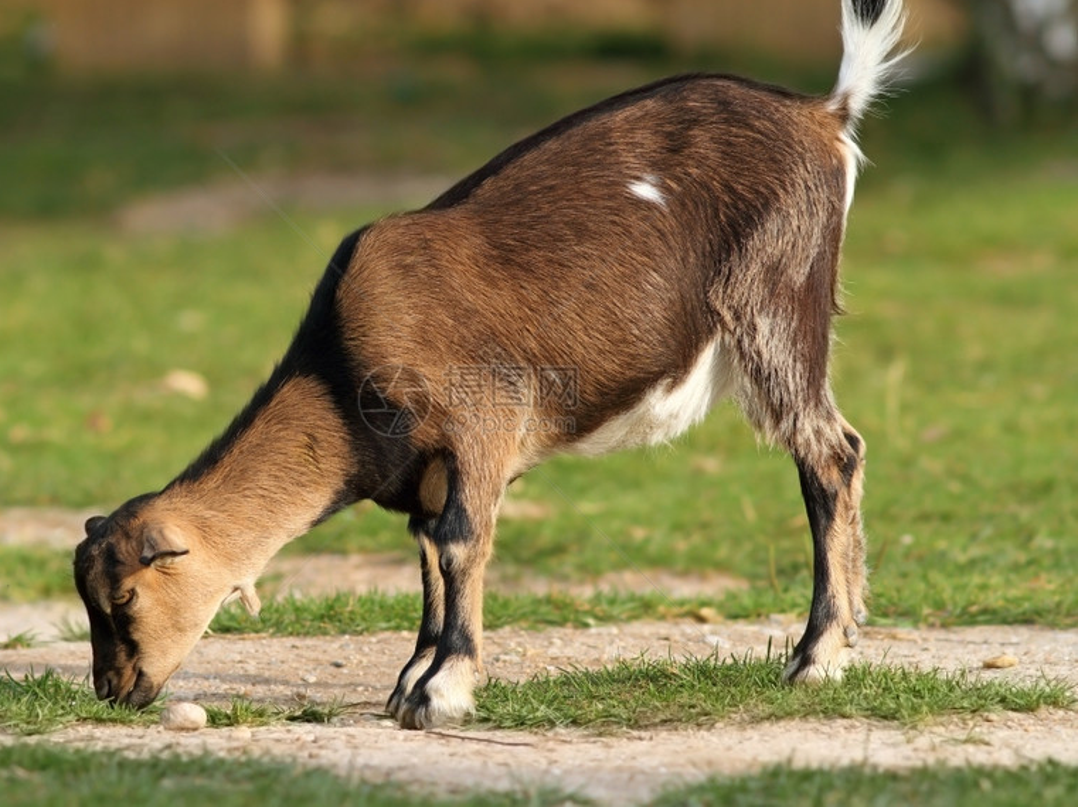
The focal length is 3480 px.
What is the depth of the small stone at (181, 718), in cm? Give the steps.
Endpoints: (160, 716), (207, 716)
Actual size ≈ 13.4 cm
Size in the image = 207 − 160 = 47 px
Distance = focal length × actual size / size in the image = 3480 × 13.4 / 47 = 992.2 cm
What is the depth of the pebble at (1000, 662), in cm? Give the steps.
Endpoints: (981, 665), (1018, 659)
Actual size ≈ 12.0 cm
Size in the image = √((1018 − 981)² + (665 − 659)²) = 37 px
Distance = focal length × actual size / size in the image = 3480 × 12.0 / 37 = 1128.6 cm
